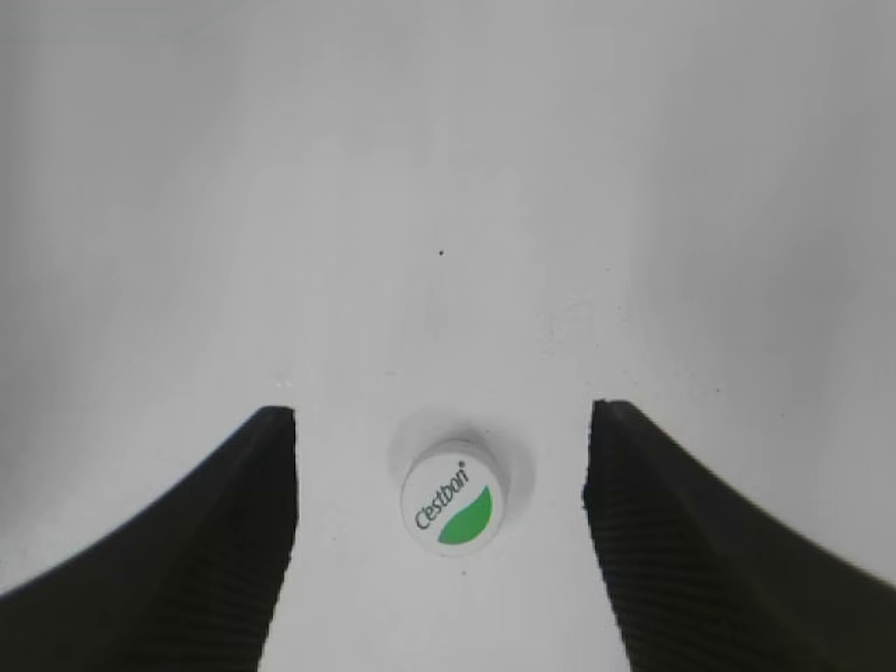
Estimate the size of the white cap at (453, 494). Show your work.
Physical span ≈ 3.1 cm
Endpoints: (453, 441), (453, 555)
Span in the image = 555 - 441 = 114 px
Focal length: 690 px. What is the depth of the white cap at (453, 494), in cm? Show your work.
Depth = focal length * physical span / span in the image = 690 * 3.1 / 114 = 18.8 cm
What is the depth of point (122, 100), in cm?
21.7
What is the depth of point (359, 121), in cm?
20.9
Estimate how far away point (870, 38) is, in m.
0.19
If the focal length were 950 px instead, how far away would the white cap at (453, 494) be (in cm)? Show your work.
Depth = focal length * physical span / span in the image = 950 * 3.1 / 114 = 25.8 cm
